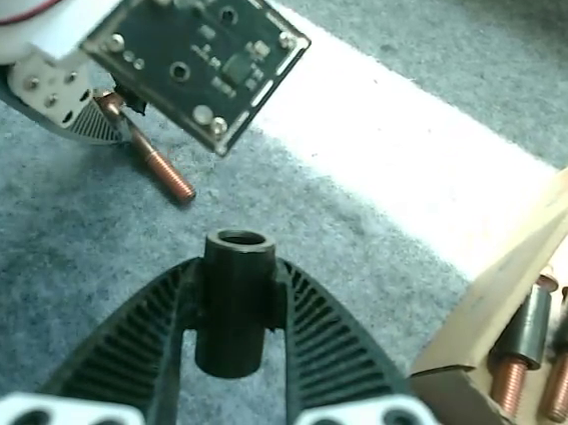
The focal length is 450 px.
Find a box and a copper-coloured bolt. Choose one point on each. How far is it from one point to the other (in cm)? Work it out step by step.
Box: pixel (451, 379), depth ≈ 15.8 cm
Copper-coloured bolt: pixel (110, 102), depth ≈ 21.5 cm
Gap in the image plane ≈ 17.4 cm
Depth gap = 21.5 - 15.8 = 5.7 cm
Straight-line distance = √(gap in the image plane² + depth gap²) = √(17.4² + 5.7²) = 18.3 cm
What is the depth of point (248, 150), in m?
0.239
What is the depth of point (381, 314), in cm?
20.6
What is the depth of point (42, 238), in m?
0.203
